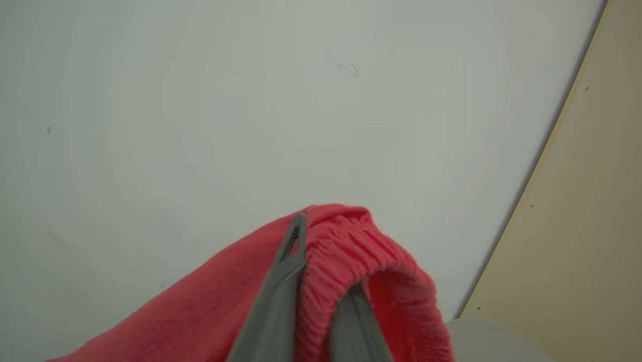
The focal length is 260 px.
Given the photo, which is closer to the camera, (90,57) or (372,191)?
(90,57)

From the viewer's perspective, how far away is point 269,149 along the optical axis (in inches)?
17.96

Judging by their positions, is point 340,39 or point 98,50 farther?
point 340,39

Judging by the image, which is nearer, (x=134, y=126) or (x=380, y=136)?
(x=134, y=126)

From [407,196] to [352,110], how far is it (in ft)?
0.776

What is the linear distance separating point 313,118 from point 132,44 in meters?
0.275

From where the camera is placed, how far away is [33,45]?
0.295 meters

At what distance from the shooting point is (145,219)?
0.395 meters

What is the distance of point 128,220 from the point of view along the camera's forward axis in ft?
1.261

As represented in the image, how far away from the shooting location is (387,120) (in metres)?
0.517

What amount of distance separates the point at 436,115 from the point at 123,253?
624 mm

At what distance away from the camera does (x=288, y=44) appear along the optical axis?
42.9 cm

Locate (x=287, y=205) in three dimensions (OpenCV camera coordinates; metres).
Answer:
(-0.066, 0.047, 0.496)

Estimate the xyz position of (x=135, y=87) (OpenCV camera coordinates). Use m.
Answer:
(-0.250, -0.127, 0.353)

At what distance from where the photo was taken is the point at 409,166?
567 mm

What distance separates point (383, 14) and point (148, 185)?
46.9cm

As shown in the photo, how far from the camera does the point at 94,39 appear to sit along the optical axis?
322 millimetres

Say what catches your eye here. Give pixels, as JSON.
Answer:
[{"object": "clothing", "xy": [392, 271]}]
